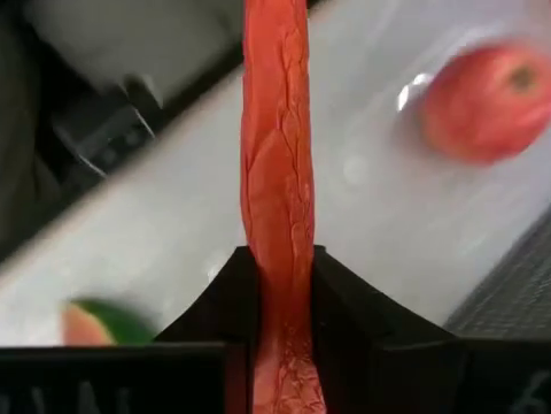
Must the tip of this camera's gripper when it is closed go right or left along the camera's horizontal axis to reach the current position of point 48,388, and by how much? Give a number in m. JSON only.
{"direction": "left", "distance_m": 0.024}

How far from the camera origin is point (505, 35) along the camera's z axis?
0.302 metres

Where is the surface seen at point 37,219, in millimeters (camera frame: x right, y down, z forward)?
(-168, 9, 251)

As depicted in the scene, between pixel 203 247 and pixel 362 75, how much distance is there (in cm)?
17.5

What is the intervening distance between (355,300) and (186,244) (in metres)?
0.196

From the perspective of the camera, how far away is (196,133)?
269mm

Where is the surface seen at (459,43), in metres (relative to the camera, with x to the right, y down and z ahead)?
(0.143, -0.127, 0.298)

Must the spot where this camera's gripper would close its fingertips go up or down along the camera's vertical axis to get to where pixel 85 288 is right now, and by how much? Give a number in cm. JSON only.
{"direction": "down", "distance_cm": 3.6}

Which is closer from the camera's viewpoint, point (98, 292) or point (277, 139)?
point (277, 139)

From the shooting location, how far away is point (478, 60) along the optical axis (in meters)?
0.220

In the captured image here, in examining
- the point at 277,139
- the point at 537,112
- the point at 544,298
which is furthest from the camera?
the point at 544,298

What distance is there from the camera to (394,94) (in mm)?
286

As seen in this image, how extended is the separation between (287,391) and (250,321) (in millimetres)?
35

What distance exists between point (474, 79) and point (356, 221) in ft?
0.363

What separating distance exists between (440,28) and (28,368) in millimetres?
344

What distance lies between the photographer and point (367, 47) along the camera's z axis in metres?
0.292

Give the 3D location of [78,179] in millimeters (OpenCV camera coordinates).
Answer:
(-140, -19, 256)

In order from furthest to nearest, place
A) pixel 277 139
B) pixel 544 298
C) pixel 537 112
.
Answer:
pixel 544 298, pixel 537 112, pixel 277 139

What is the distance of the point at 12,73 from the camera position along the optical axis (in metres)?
0.308

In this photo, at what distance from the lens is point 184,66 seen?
294mm

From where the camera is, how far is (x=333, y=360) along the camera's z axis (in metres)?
0.077

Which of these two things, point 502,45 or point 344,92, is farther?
point 344,92

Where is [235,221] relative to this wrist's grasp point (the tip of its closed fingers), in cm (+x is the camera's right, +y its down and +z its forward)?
(-3.1, -0.9, 15.0)

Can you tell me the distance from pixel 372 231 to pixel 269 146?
0.193 m

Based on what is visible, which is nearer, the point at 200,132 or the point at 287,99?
the point at 287,99

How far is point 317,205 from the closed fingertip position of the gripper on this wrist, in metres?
0.160

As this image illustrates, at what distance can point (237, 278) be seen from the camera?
8.3cm
